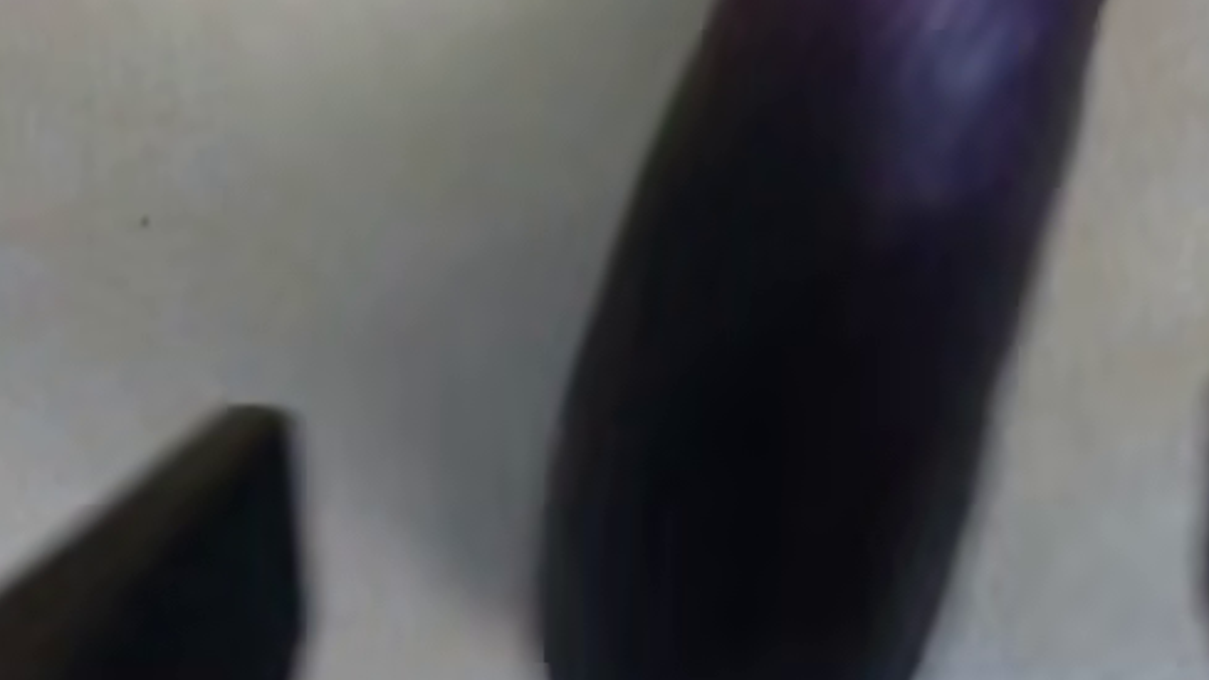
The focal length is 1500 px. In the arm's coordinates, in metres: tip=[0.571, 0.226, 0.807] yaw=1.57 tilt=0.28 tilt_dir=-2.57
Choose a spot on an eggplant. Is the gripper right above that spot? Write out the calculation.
Eggplant: pixel (705, 550)
Spot straight below the gripper: (783, 407)
Error right in the image ≈ -0.008 m
Error up in the image ≈ -0.015 m
Image right, in the arm's axes = (cos(yaw), sin(yaw)) = (cos(1.57), sin(1.57)) = (0.001, 1.000)
Image up, in the arm's axes = (-sin(yaw), cos(yaw)) = (-1.000, 0.001)
Move = error right * image right + error up * image up = -0.008 * (0.001, 1.000) + (-0.015) * (-1.000, 0.001) = (0.015, -0.008) m
Target = tip + move = (0.571, 0.226) + (0.015, -0.008) = (0.586, 0.218) m
Distance to move = sqrt(0.015^2 + (-0.008)^2) = 0.017 m
Lined up (within 0.02 m)? 0.017 < 0.02, so yes
